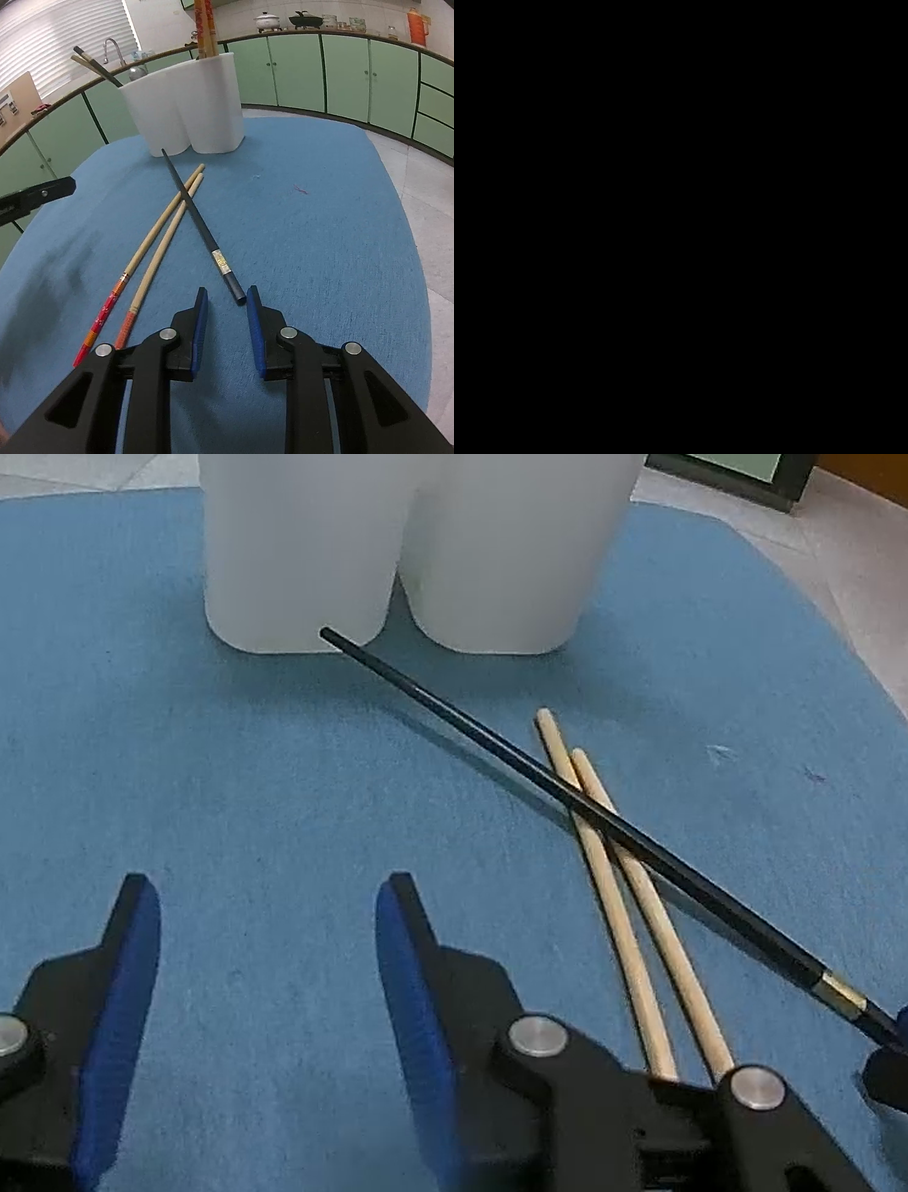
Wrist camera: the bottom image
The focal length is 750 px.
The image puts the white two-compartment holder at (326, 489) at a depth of 19.8 cm.
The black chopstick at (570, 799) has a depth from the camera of 22.9 cm.
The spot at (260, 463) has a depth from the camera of 18.7 cm.
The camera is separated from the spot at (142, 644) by 24.0 cm.
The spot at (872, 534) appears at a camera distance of 182.4 cm.
